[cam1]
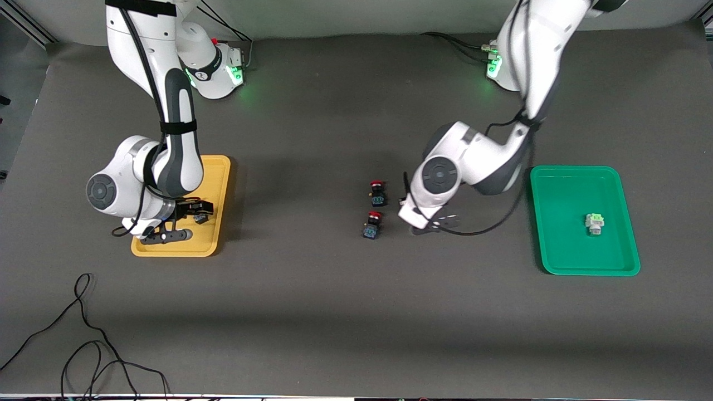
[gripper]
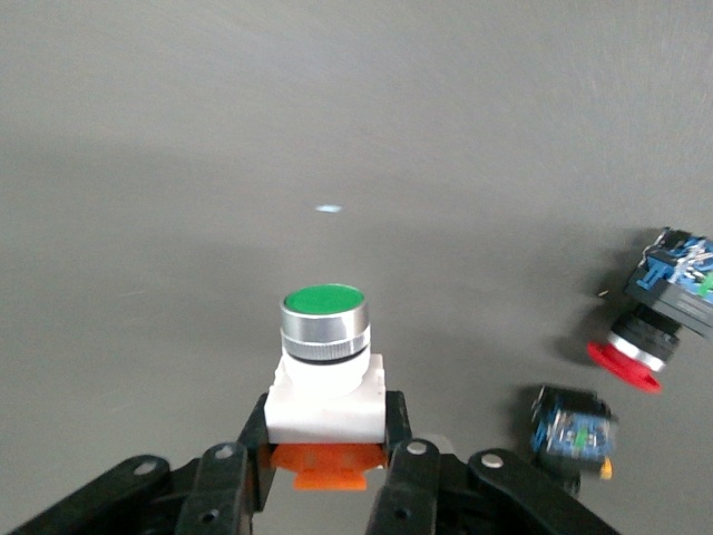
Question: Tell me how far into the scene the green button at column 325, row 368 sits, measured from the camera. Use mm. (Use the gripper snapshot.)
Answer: 122 millimeters.

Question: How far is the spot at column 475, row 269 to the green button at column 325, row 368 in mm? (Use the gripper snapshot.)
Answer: 132 millimeters.

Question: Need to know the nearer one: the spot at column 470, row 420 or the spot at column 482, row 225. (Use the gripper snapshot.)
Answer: The spot at column 482, row 225.

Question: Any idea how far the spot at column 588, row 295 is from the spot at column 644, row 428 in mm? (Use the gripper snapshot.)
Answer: 95 millimeters.

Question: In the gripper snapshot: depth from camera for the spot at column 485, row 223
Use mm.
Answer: 221 millimeters.

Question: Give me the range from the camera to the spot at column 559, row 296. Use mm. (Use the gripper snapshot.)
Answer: 230 millimeters.

